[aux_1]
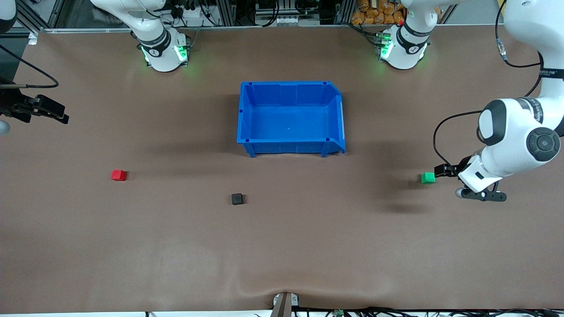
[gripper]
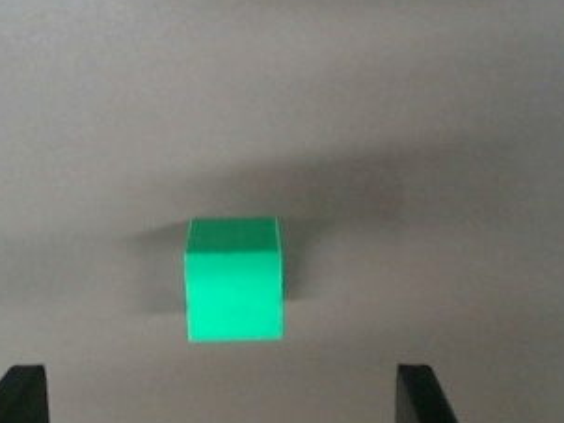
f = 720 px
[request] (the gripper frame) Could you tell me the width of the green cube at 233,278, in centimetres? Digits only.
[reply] 3.5
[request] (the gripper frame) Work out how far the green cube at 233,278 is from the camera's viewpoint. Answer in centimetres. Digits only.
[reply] 25.2
